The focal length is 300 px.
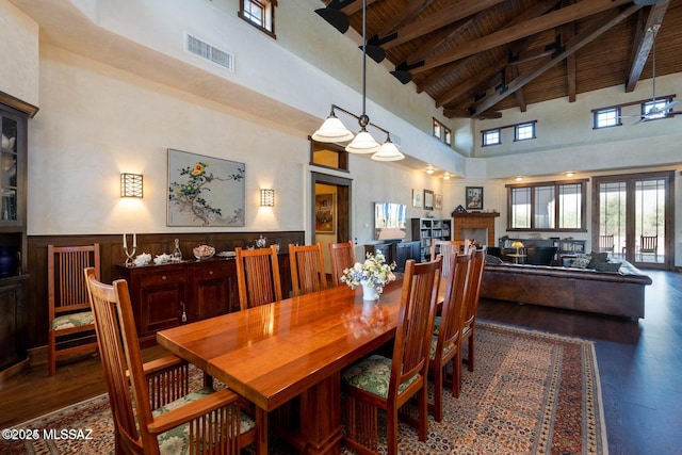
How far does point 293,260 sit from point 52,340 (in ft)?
7.03

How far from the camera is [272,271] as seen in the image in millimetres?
2602

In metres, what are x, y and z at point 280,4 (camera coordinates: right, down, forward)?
(-0.87, -3.22, 4.40)

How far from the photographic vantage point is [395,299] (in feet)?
7.68

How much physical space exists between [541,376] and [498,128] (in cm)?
997

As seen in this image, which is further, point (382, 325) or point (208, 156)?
point (208, 156)

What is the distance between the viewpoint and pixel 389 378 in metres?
1.68

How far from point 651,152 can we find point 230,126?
10230 mm

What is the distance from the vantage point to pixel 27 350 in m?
2.75

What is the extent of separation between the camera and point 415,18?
635 centimetres

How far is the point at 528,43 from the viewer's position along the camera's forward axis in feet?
25.8

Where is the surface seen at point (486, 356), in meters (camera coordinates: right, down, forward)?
(1.45, 1.29, 3.04)

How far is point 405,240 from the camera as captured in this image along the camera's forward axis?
8562mm

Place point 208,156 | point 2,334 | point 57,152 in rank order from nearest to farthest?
point 2,334, point 57,152, point 208,156

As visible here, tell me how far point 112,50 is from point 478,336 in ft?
15.9

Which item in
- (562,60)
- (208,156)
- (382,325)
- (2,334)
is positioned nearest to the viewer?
(382,325)

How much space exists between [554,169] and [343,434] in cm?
1009

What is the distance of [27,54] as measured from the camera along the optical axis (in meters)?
2.46

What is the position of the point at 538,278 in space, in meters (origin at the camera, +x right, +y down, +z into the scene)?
(3.05, 0.79, 4.69)

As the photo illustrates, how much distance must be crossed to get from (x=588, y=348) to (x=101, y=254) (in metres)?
5.24

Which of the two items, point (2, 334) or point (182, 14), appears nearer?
point (2, 334)

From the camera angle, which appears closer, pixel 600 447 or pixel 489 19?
pixel 600 447

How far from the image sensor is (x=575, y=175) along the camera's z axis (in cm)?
947
